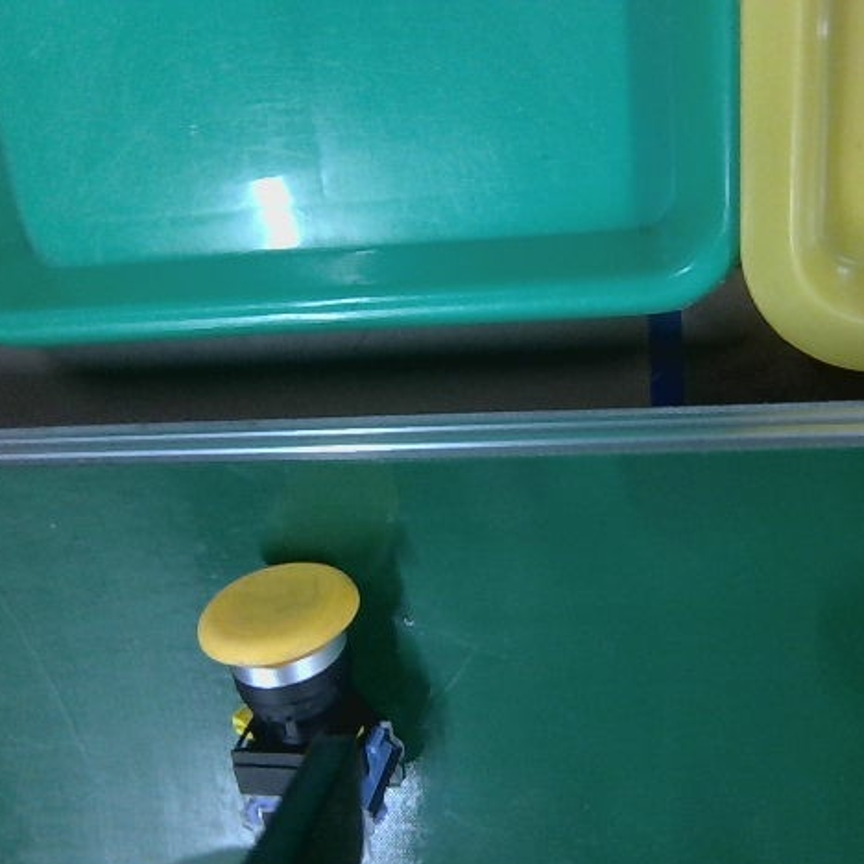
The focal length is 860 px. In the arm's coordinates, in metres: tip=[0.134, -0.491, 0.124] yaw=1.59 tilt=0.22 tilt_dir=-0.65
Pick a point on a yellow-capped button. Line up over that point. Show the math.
Yellow-capped button: at (279, 613)
Spot straight below the gripper: (631, 603)
Gap right in the image ≈ -0.086 m
Gap up in the image ≈ 0.002 m
Image right, in the arm's axes = (cos(yaw), sin(yaw)) = (cos(1.59), sin(1.59)) = (-0.019, 1.000)
Image up, in the arm's axes = (-sin(yaw), cos(yaw)) = (-1.000, -0.019)
Move = gap right * image right + gap up * image up = -0.086 * (-0.019, 1.000) + 0.002 * (-1.000, -0.019) = (0.000, -0.086) m
Goal = tip + move = (0.134, -0.491) + (0.000, -0.086) = (0.134, -0.577) m
Length of the move = sqrt(0.000^2 + (-0.086)^2) = 0.086 m
Lined up before the move (within 0.02 m)? 0.086 >= 0.02, so no
